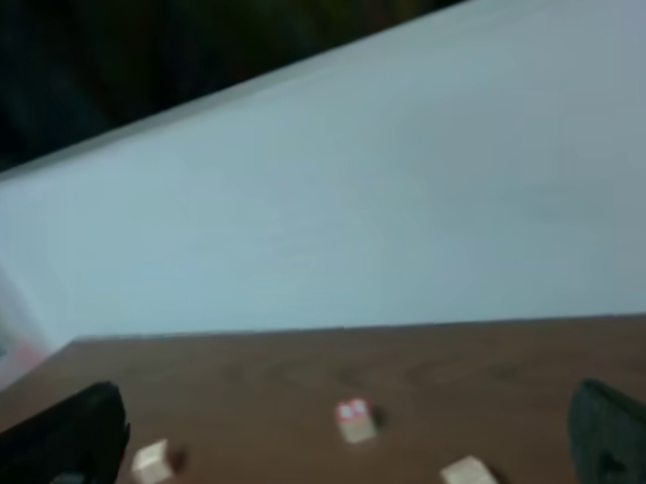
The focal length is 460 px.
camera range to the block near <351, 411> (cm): 48.1
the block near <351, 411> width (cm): 3.5
